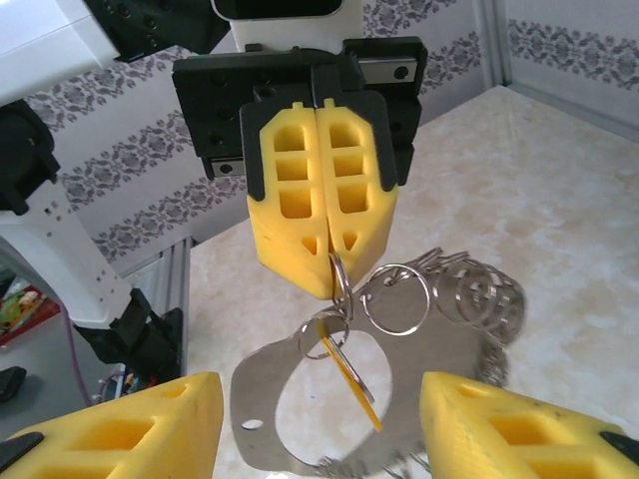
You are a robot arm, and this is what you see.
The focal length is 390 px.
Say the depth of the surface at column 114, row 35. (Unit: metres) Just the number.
0.218
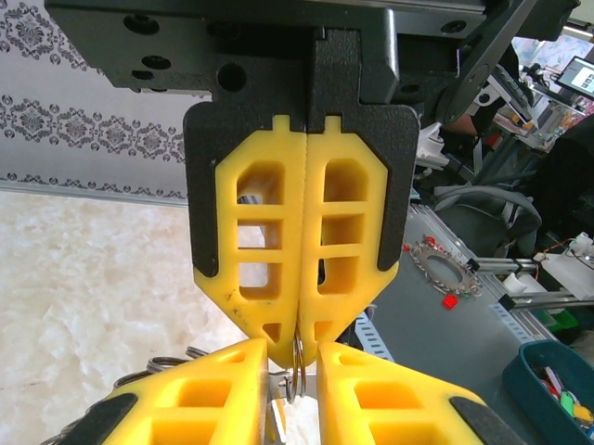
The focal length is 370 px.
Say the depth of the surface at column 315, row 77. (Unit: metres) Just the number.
0.076
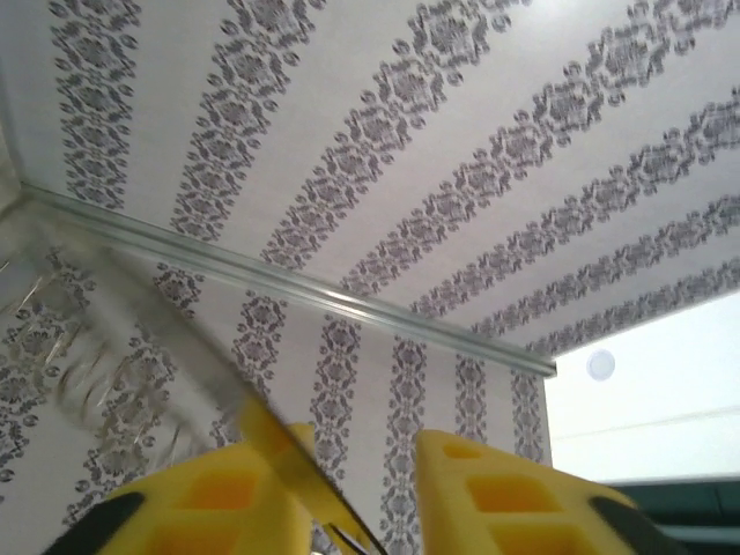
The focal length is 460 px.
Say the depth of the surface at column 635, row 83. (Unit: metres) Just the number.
0.393
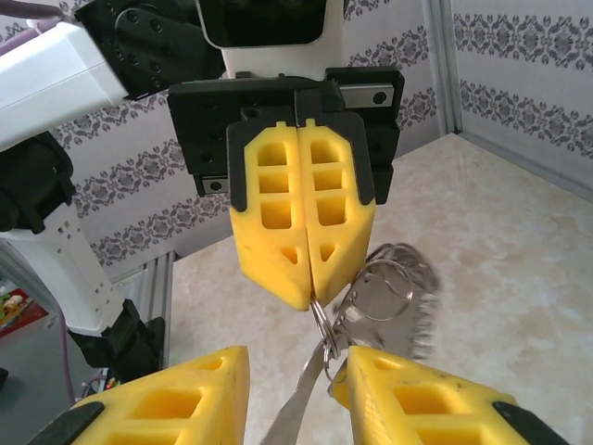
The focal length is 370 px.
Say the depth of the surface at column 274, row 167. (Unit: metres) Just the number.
0.128
